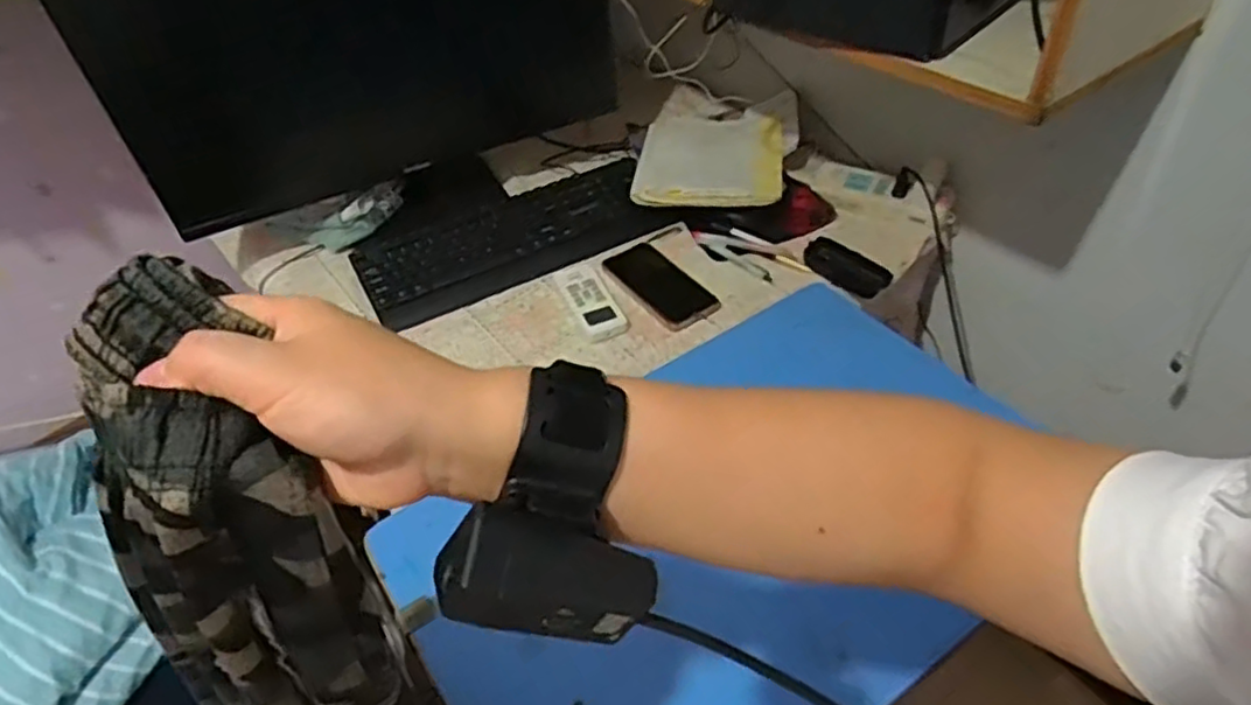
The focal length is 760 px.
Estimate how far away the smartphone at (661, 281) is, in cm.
98.3
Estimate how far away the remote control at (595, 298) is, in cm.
96.5
